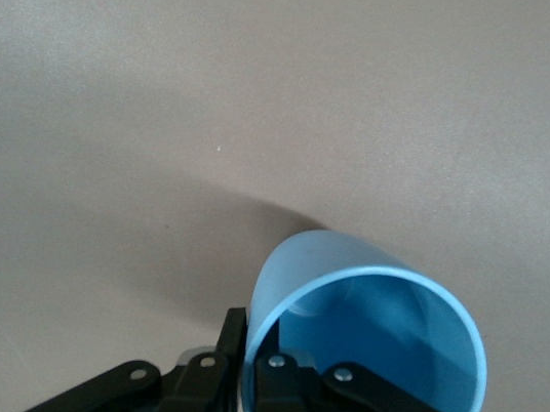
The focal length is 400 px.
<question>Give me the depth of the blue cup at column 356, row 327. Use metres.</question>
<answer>0.201 metres.</answer>
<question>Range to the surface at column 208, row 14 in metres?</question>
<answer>0.193 metres.</answer>
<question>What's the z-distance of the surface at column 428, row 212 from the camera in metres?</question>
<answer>0.212 metres.</answer>
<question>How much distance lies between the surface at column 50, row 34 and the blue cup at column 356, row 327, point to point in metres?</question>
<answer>0.211 metres.</answer>
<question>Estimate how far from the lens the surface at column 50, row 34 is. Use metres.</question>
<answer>0.194 metres.</answer>
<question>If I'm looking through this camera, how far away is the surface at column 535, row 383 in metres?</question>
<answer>0.229 metres.</answer>
